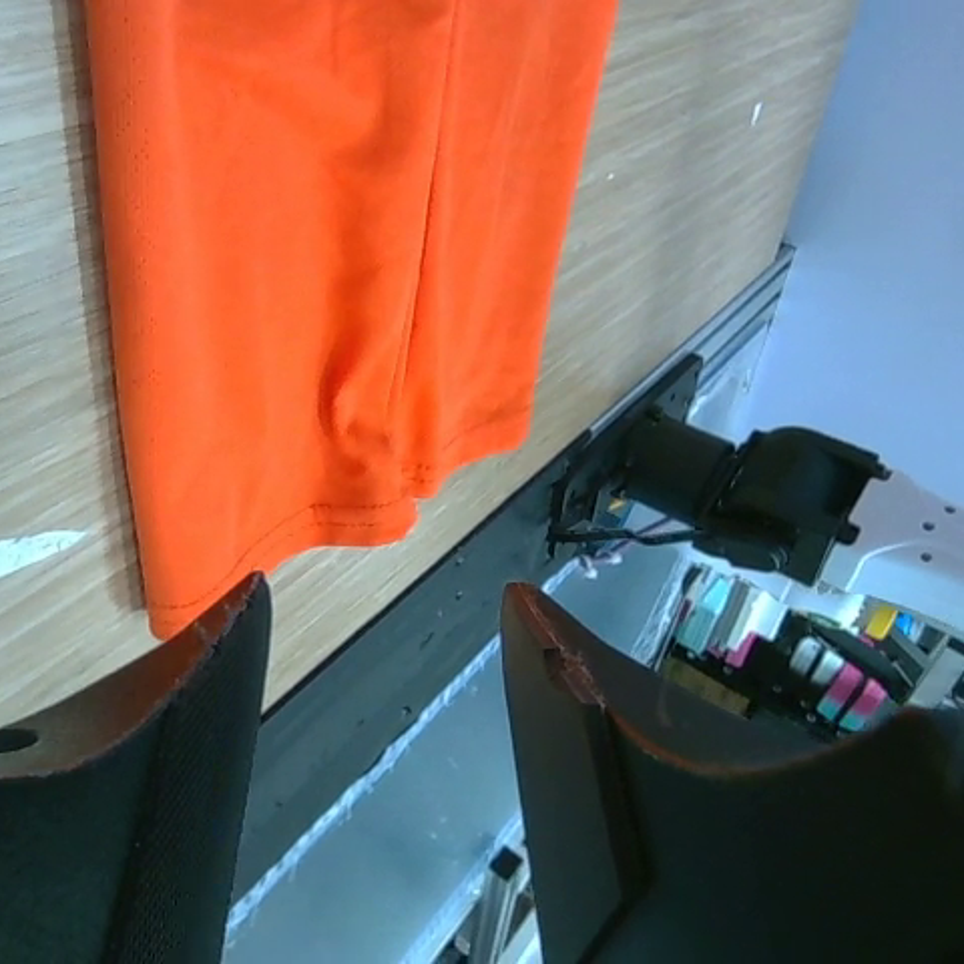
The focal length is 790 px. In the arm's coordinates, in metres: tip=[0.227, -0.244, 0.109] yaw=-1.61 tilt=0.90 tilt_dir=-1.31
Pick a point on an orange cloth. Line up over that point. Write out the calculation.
Orange cloth: pixel (340, 175)
Where the gripper would land: (92, 410)
Gap right in the image ≈ 0.082 m
Gap up in the image ≈ 0.041 m
Image right, in the arm's axes = (cos(yaw), sin(yaw)) = (cos(-1.61), sin(-1.61)) = (-0.039, -0.999)
Image up, in the arm's axes = (-sin(yaw), cos(yaw)) = (0.999, -0.039)
Move = gap right * image right + gap up * image up = 0.082 * (-0.039, -0.999) + 0.041 * (0.999, -0.039) = (0.038, -0.084) m
Target = tip + move = (0.227, -0.244) + (0.038, -0.084) = (0.265, -0.328) m
Length of the move = sqrt(0.038^2 + (-0.084)^2) = 0.092 m
Lined up already (within 0.02 m)? 0.092 >= 0.02, so no
